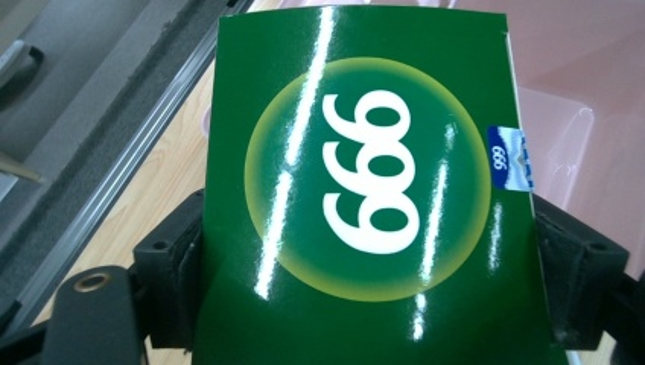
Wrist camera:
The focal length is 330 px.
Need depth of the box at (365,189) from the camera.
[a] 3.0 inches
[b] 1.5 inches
[a]
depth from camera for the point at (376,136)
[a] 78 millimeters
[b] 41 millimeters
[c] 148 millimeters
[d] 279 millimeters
[a]
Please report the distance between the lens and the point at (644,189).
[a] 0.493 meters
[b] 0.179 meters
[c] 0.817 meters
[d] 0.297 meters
[d]
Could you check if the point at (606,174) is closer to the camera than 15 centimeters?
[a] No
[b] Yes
[a]
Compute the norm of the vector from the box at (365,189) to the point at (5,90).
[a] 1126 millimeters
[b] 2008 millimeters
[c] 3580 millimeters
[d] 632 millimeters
[b]
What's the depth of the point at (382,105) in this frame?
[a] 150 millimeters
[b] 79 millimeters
[b]
